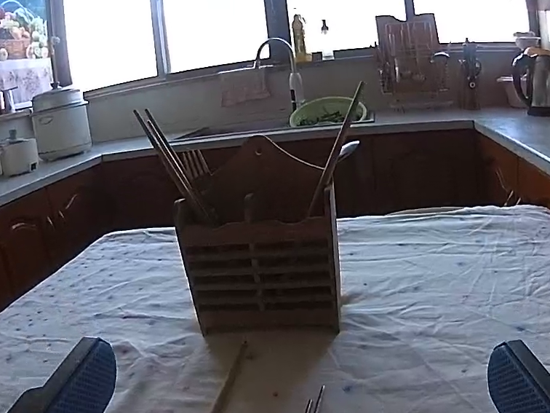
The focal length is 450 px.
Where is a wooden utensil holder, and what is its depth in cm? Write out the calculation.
Pixel: (262, 274)
Edge pixels: (186, 271), (338, 258)
Apparent size = √((338 - 186)² + (271 - 258)²) = 153 px
Real size ≈ 14.6 cm
Distance from the camera = focal length × real size / apparent size = 450 × 14.6 / 153 = 42.9 cm
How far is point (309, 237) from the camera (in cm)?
40.0
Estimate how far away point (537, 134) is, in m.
1.071
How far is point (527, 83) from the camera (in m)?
1.423
